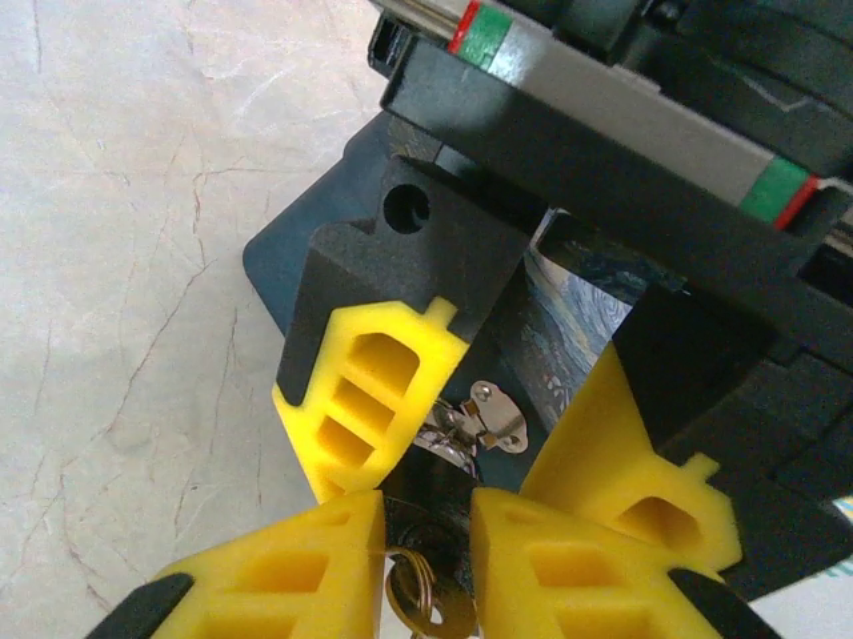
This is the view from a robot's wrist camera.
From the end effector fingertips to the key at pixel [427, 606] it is 17 mm.
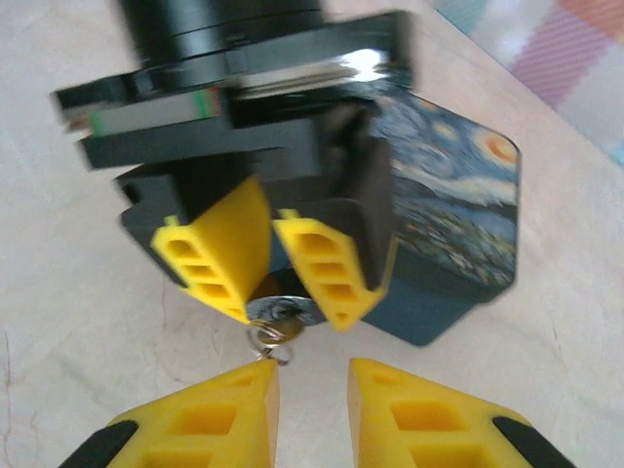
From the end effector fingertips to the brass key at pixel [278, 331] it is 48 mm.
